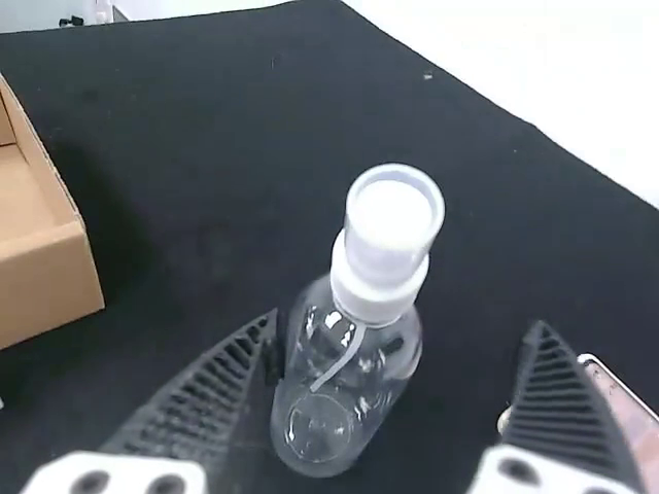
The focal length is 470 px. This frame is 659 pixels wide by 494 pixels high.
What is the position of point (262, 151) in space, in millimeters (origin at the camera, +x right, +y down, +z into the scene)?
(-41, -58, 304)

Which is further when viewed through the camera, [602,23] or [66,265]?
[602,23]

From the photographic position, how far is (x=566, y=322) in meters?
0.250

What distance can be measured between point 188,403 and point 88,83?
0.301 metres

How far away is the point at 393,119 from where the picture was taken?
346mm

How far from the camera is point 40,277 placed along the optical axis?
180 mm

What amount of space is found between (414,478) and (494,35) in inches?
15.32

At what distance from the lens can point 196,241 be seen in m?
0.251

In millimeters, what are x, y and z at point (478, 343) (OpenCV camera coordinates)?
(77, 51, 234)

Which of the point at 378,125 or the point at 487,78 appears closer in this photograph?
the point at 378,125

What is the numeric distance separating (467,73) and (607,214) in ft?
0.650

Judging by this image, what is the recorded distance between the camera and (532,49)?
0.409 m

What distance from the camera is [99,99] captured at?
31.5 cm

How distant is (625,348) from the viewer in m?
0.245

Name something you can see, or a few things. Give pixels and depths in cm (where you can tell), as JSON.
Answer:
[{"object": "white floor", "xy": [577, 93], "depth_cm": 39.1}, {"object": "upright bottle", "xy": [350, 391]}]

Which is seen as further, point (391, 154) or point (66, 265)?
point (391, 154)

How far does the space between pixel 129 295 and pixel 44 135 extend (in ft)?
0.437

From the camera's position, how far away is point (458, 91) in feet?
1.260
